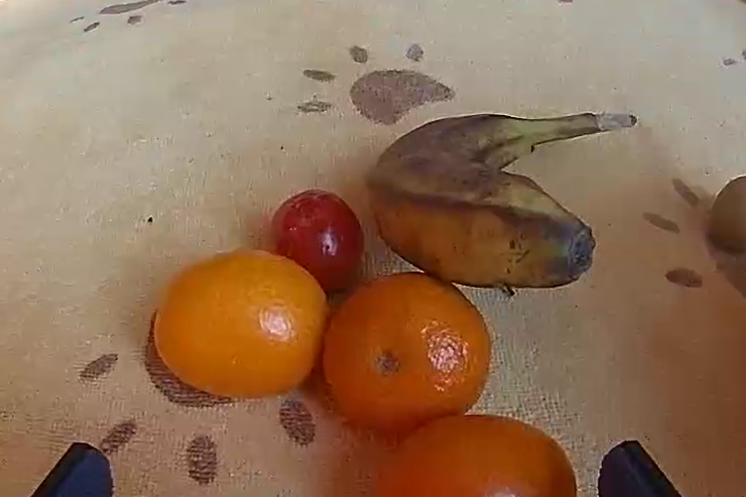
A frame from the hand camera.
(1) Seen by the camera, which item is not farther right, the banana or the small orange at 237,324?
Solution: the small orange
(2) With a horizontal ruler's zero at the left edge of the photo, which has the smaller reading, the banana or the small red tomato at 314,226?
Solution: the small red tomato
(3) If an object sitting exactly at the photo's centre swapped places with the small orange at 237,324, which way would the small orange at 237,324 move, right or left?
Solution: right
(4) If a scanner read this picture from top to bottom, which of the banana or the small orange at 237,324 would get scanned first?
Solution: the banana
